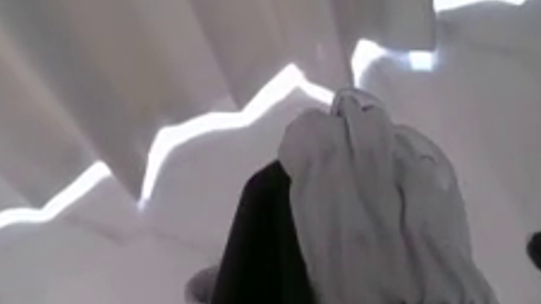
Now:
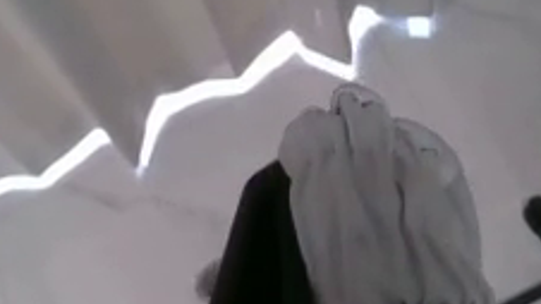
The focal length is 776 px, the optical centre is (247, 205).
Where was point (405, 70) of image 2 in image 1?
[408, 103]
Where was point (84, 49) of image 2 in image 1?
[86, 84]
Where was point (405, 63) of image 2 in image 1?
[408, 96]
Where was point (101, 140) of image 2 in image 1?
[103, 172]
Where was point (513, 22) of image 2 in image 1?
[515, 55]
